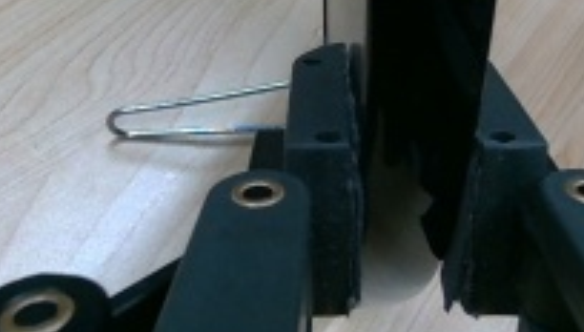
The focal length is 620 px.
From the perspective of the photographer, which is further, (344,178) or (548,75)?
(548,75)

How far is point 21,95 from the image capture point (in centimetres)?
21.9

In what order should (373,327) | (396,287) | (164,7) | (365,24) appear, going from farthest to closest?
1. (164,7)
2. (373,327)
3. (396,287)
4. (365,24)

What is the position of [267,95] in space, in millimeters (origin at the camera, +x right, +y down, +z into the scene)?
(-9, -27, 236)

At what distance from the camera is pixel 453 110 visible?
8.0 cm

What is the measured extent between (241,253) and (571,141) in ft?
0.707

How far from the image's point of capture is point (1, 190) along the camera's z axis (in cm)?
19.6

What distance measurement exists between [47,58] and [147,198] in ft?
0.236

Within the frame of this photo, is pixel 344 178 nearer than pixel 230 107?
Yes

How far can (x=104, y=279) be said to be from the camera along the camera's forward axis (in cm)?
18.3

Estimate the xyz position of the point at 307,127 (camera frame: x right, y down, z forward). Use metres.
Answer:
(0.002, -0.006, 0.088)

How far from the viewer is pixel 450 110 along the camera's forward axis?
0.261ft

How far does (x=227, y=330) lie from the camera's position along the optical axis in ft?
0.191

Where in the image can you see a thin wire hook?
[181, 118]

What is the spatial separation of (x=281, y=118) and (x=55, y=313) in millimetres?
169

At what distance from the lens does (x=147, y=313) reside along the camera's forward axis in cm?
7.3

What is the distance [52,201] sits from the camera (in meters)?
0.196

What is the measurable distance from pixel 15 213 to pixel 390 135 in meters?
0.145
